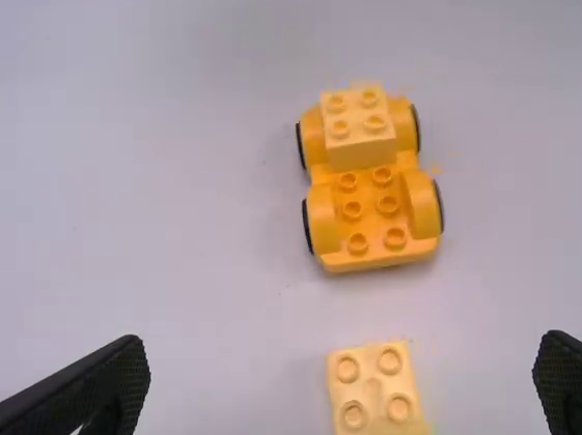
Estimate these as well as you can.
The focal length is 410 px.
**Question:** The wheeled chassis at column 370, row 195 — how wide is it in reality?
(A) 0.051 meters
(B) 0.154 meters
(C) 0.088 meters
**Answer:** A

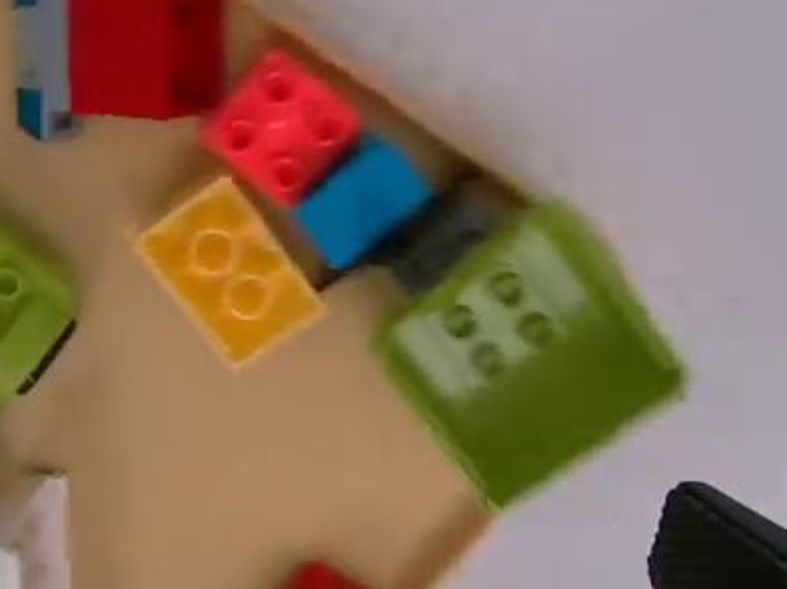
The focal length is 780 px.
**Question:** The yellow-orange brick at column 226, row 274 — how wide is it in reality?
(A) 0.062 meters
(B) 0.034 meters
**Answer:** B

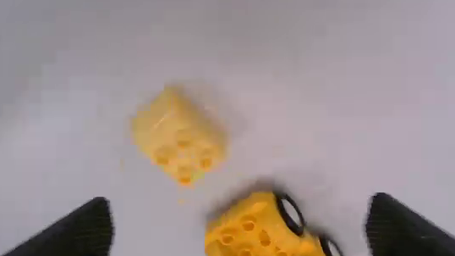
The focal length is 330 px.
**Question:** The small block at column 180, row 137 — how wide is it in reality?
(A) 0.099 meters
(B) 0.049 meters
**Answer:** B

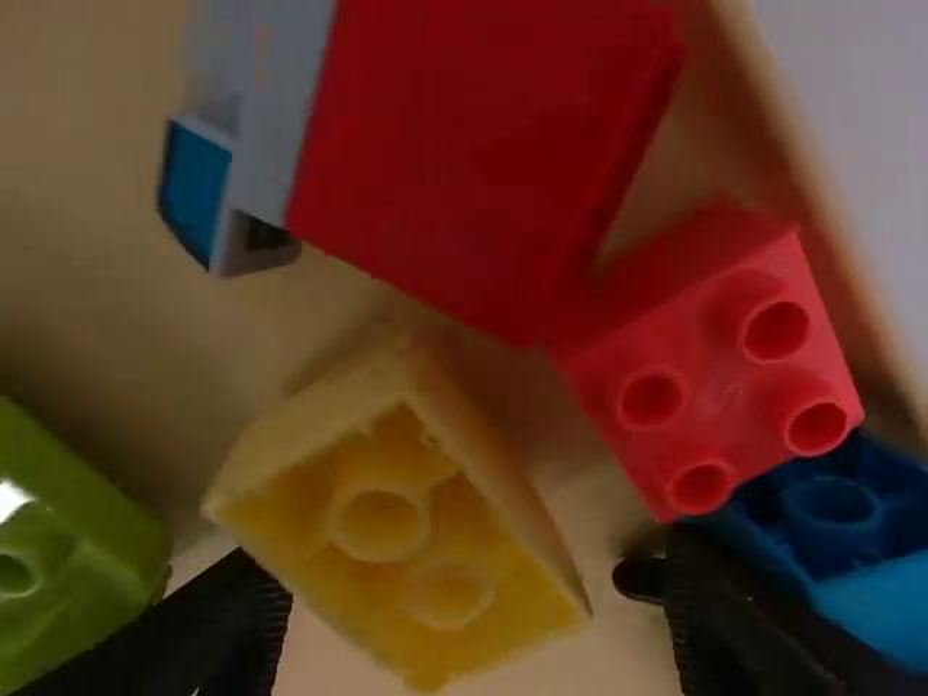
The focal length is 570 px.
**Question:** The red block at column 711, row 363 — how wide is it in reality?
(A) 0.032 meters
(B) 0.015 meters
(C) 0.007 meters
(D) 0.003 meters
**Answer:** A

